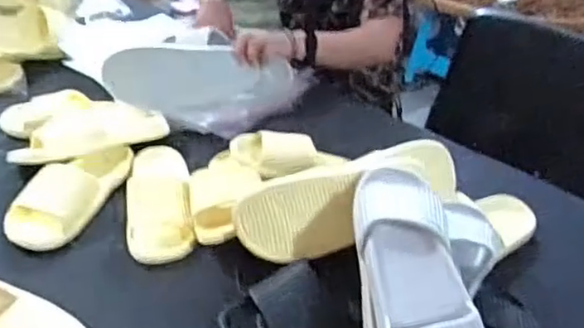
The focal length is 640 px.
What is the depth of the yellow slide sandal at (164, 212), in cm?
96.6
